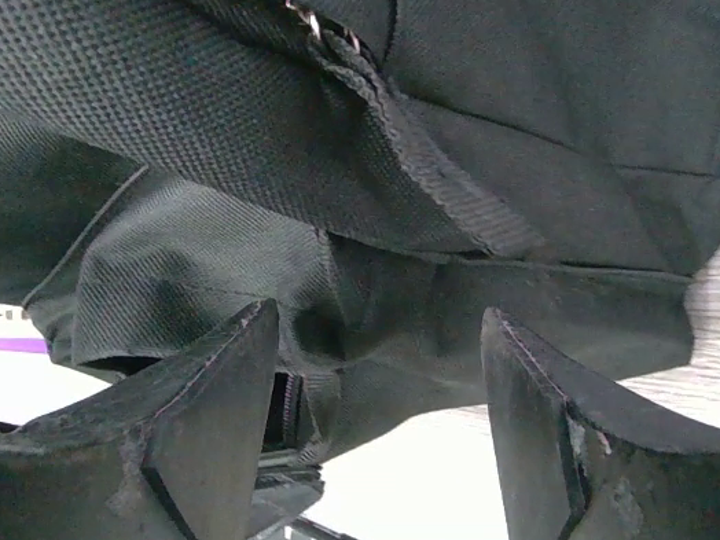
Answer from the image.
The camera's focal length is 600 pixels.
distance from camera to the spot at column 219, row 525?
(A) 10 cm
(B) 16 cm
(A) 10 cm
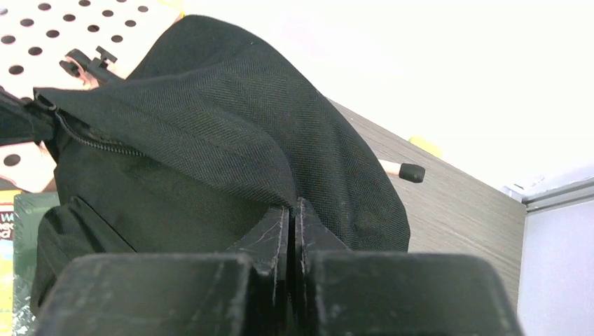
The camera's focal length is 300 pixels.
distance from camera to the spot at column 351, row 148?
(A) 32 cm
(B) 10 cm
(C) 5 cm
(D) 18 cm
(D) 18 cm
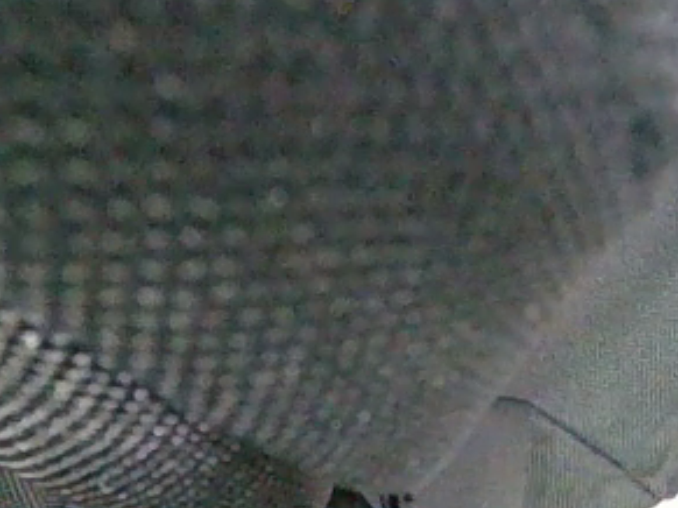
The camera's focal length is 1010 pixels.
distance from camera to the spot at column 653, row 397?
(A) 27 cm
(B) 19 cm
(A) 27 cm
